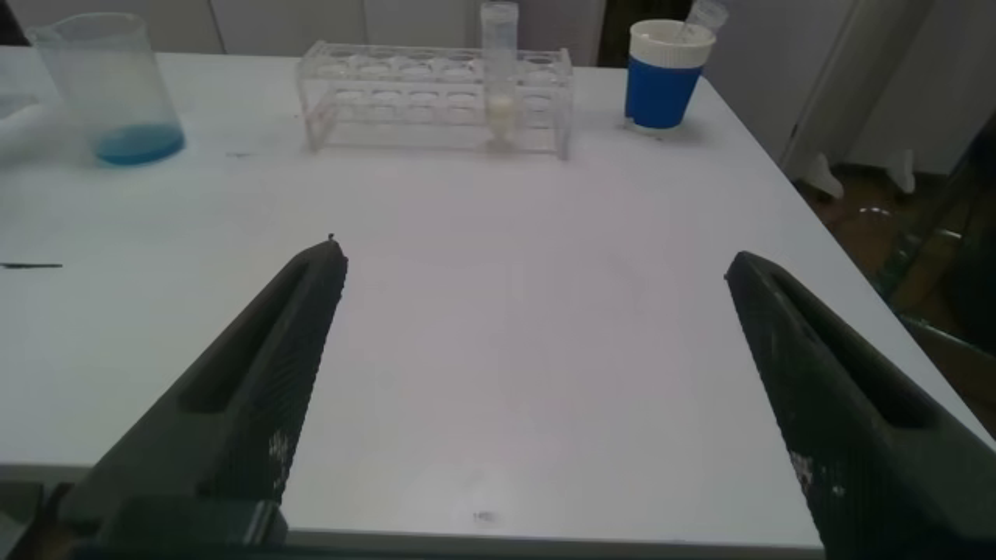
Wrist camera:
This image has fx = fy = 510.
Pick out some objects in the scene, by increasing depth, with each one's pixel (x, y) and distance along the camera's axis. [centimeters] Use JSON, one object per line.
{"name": "clear plastic beaker", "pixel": [103, 67], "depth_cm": 38.4}
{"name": "clear plastic test tube", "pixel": [492, 84], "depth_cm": 43.9}
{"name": "blue and white cup", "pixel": [665, 67], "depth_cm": 45.6}
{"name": "clear test tube rack", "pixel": [350, 95], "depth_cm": 46.4}

